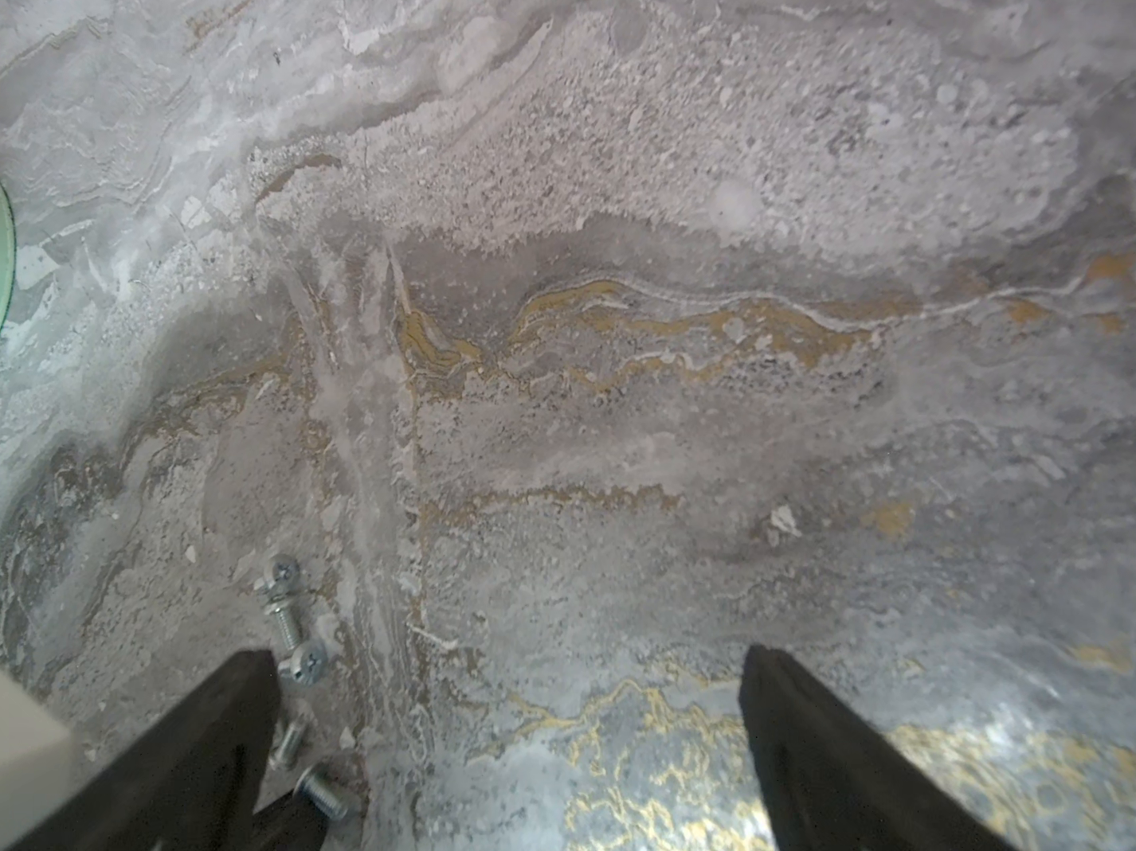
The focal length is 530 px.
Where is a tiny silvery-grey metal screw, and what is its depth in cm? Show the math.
Position in the image: (334, 802)
Opposite edges: (304, 772), (346, 816)
Apparent size = sqrt((346 - 304)**2 + (816 - 772)**2) = 61 px
Physical size ~ 1.8 cm
Distance from the camera = focal length * physical size / apparent size = 530 * 1.8 / 61 = 15.6 cm
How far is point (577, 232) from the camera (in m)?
0.150
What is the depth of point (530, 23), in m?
0.160
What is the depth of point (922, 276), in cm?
11.8
